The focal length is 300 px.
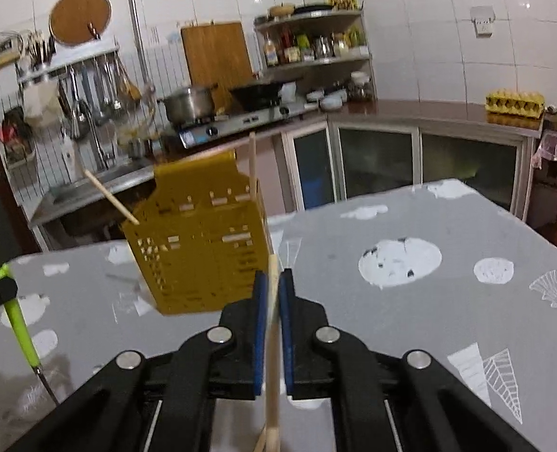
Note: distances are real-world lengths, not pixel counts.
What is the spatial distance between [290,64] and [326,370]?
1.945m

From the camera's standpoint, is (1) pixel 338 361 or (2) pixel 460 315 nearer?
(1) pixel 338 361

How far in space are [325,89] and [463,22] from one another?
1.121 metres

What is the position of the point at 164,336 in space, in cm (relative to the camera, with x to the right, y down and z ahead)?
(-13.1, 13.0, 30.7)

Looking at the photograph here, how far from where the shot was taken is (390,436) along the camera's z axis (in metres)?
0.041

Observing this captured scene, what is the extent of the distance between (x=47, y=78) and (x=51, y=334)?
1384 millimetres

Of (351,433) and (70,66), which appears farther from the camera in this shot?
(70,66)

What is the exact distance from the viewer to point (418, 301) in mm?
288

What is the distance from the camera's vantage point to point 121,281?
16.06 inches

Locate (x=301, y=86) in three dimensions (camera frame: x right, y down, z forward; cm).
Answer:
(16.8, -100.5, 196.1)

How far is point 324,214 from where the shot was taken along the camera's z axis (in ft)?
1.587

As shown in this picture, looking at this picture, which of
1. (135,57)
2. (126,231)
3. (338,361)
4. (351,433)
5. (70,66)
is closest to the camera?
(351,433)

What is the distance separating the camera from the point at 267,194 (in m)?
1.493

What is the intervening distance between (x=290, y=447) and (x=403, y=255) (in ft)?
0.882

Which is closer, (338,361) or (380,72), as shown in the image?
(338,361)

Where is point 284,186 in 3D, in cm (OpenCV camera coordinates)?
(3.3, -20.4, 153.2)

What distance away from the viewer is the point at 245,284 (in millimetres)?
323

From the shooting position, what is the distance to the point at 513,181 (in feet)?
2.895

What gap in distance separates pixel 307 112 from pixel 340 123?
0.231m

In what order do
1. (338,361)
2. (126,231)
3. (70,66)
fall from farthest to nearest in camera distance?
(70,66) > (126,231) > (338,361)

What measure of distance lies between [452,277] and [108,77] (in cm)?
166.2

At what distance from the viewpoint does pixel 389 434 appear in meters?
0.042

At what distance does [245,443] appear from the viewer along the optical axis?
0.187 meters
